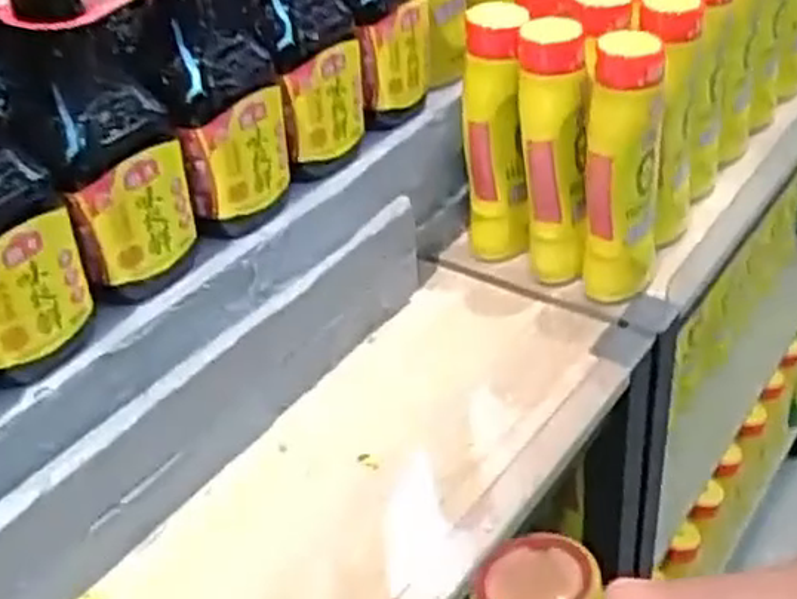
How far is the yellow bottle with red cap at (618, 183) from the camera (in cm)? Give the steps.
Opposite edges: (628, 29), (616, 303)
Real span ≈ 22.3 cm
Span in the image = √((628 - 616)² + (303 - 29)²) = 274 px
Focal length ≈ 960 px
Distance = focal length × real span / span in the image = 960 × 22.3 / 274 = 78.1 cm
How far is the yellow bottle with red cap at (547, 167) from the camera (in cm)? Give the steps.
Opposite edges: (551, 16), (558, 286)
Real span ≈ 22.6 cm
Span in the image = √((558 - 551)² + (286 - 16)²) = 270 px
Distance = focal length × real span / span in the image = 960 × 22.6 / 270 = 80.4 cm
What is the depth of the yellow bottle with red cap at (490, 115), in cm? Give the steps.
Opposite edges: (495, 0), (493, 262)
Real span ≈ 22.6 cm
Span in the image = √((495 - 493)² + (262 - 0)²) = 262 px
Distance = focal length × real span / span in the image = 960 × 22.6 / 262 = 82.8 cm
